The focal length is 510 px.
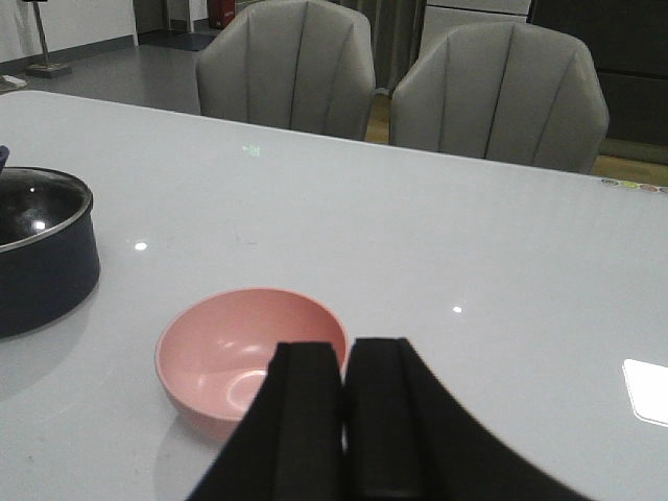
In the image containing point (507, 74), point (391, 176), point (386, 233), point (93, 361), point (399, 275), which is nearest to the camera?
point (93, 361)

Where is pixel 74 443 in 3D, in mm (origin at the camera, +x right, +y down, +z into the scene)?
(-174, 139, 352)

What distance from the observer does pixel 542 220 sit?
2.258 feet

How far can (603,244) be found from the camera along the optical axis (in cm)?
64.1

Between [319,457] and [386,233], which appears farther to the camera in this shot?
[386,233]

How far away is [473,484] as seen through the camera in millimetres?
67

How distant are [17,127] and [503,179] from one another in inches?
31.50

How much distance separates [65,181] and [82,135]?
1.284ft

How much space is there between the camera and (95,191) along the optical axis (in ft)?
2.231

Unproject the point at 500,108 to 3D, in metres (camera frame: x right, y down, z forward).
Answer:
(0.406, -0.312, 1.238)

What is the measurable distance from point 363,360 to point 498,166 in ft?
2.657

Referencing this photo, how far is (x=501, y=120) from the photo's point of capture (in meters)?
1.241

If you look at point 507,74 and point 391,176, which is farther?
point 507,74

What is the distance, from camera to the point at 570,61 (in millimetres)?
1147

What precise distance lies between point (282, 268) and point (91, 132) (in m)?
0.519

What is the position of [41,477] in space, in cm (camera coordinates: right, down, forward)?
(-18.4, 15.2, 32.8)

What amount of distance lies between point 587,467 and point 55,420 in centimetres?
37.5

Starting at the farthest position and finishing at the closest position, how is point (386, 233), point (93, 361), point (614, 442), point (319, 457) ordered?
point (386, 233) → point (93, 361) → point (614, 442) → point (319, 457)

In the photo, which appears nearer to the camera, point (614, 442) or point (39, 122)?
point (614, 442)

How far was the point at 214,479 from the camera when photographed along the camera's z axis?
7.2 cm

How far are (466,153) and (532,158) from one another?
15.5 centimetres

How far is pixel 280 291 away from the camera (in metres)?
0.417

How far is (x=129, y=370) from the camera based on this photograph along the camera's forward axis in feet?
1.353
